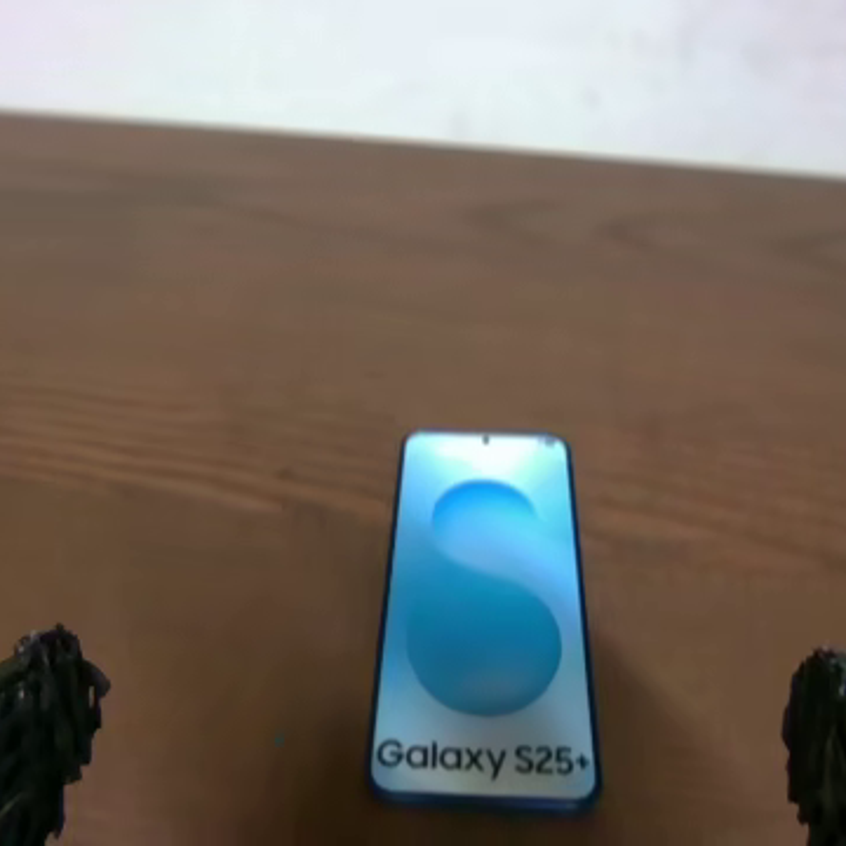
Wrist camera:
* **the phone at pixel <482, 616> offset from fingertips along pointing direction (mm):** 148
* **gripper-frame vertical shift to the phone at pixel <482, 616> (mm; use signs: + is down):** 113
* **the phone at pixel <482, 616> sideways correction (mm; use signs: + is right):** 16
